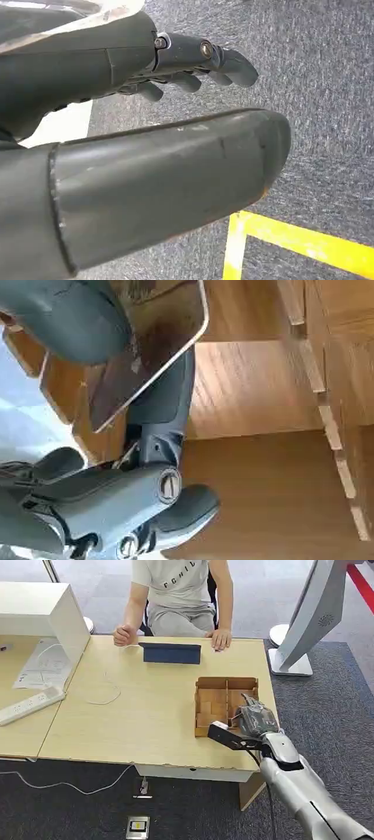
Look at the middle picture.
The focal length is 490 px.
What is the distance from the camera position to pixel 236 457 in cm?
24.8

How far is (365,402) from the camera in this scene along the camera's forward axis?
220 mm

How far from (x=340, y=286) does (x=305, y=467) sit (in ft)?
0.299

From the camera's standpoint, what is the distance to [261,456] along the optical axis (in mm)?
243

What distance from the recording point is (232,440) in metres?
0.255

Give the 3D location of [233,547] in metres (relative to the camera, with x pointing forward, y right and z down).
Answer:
(0.225, 0.020, 0.056)

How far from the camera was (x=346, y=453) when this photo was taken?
0.571 feet

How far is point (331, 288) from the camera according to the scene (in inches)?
6.67

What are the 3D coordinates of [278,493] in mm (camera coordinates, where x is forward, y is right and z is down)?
(229, 40, 33)

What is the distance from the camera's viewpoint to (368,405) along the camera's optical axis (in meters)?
0.220

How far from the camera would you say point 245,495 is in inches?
9.28

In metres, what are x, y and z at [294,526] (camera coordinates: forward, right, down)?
(0.219, 0.045, 0.045)

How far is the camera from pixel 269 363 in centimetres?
21.4
